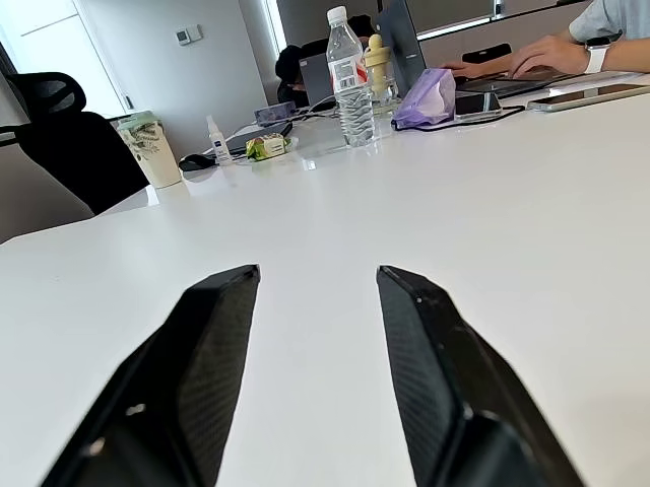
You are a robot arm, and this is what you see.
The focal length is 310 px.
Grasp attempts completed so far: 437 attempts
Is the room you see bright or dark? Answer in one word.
Bright
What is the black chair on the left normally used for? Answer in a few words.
Sitting on.
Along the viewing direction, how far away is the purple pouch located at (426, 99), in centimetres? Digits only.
58.7
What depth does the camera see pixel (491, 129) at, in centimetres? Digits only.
48.7
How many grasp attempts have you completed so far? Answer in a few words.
437 attempts
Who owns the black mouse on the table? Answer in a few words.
I can't tell from the photo.
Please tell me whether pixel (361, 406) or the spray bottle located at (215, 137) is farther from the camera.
spray bottle located at (215, 137)
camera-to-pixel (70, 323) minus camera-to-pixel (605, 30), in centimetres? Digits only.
-52.6
